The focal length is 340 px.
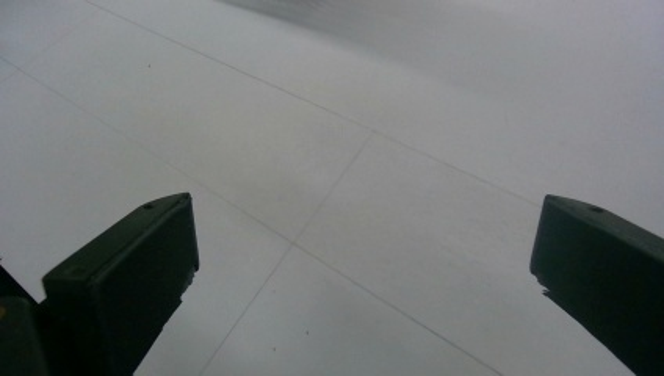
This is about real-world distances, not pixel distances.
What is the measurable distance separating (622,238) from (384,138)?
0.549ft

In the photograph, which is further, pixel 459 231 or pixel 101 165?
pixel 101 165

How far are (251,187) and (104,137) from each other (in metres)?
0.128

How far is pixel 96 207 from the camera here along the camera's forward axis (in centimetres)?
22.6

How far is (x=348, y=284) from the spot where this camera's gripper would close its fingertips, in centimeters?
8.9

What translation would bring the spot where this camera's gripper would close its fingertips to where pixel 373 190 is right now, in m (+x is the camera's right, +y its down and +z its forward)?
(0.017, -0.005, 0.099)

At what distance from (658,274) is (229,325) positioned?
17.8 centimetres

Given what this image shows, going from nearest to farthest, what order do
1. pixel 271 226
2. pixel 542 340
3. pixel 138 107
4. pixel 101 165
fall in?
pixel 542 340 < pixel 271 226 < pixel 101 165 < pixel 138 107

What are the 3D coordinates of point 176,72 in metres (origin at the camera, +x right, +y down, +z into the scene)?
(-0.127, -0.094, 0.277)

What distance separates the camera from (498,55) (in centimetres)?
25.2

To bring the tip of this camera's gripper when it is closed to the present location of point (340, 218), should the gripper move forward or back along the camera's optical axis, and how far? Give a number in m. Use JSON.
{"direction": "forward", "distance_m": 0.093}

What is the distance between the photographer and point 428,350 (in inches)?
6.66

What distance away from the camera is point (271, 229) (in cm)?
20.7

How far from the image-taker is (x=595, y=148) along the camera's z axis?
0.690ft

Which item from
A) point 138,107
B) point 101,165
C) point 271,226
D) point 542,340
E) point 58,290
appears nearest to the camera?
point 58,290

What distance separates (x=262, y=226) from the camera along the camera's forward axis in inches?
8.20

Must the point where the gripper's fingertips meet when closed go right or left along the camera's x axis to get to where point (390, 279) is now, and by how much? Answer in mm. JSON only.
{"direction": "right", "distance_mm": 24}

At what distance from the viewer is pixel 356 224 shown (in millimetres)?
203

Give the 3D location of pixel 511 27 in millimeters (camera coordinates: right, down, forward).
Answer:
(141, -125, 264)

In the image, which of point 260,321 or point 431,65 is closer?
point 260,321

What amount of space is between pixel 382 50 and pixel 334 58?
0.126 ft

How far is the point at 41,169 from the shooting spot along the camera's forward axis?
24.5 cm

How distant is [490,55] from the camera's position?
25.3cm

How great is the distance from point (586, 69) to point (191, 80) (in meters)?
0.293

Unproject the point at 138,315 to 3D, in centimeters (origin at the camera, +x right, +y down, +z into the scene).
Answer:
(-3.8, 2.5, 6.7)

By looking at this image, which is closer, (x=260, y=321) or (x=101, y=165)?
(x=260, y=321)

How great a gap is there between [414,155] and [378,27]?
0.126m
